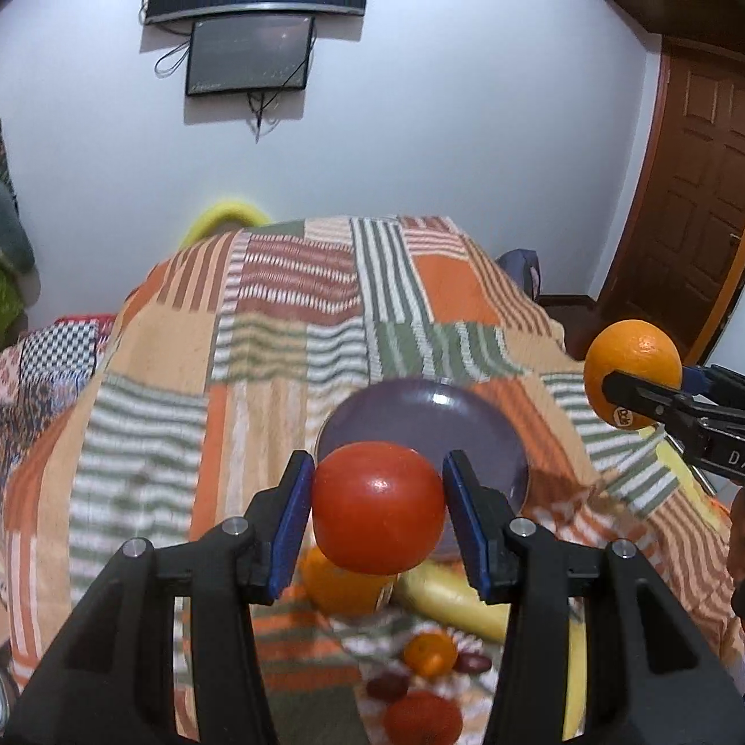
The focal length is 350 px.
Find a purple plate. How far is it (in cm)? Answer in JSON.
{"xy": [429, 417], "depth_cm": 35.2}
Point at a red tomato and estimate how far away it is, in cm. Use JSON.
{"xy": [378, 495], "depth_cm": 8.9}
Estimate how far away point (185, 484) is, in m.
0.269
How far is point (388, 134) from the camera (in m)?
1.104
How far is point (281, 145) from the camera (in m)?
1.015
